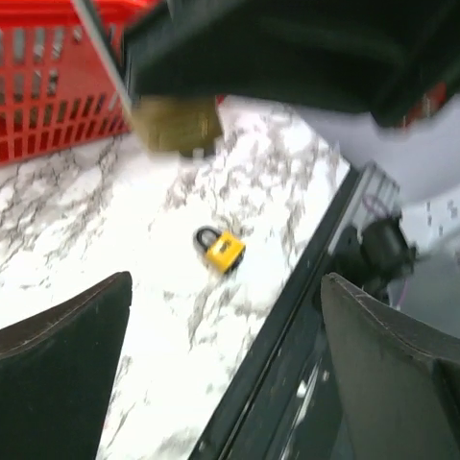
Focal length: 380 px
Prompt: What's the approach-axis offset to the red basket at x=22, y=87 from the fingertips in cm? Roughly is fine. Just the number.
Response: 22

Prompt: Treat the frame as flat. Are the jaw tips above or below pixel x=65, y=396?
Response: above

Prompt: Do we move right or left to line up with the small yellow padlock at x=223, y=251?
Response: left

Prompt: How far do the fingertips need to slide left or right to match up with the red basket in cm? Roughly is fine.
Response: left 18

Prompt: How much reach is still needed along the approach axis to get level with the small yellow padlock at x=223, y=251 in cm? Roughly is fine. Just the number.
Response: 22

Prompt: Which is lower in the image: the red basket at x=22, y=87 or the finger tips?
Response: the finger tips

